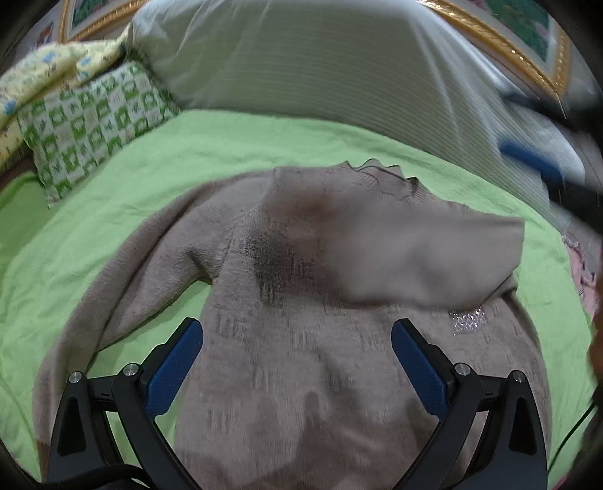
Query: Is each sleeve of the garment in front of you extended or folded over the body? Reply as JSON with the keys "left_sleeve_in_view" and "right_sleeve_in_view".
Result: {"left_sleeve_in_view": "extended", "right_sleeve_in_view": "folded over the body"}
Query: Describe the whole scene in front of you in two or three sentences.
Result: A greyish-brown knit sweater is spread out on a bed with a light green sheet, with my gripper's blue-padded fingers in the foreground. Behind it are a large pale striped pillow or cushion, a green-and-white patterned pillow and a yellow patterned fabric. Parts of gold-framed pictures show along the top, and a blurry dark object with a blue part is at the right edge.
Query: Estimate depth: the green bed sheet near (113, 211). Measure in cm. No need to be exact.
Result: 25 cm or so.
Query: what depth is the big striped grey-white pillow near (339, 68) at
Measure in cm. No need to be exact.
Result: Its depth is about 32 cm.
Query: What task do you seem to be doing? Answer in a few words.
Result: Folding a sweater
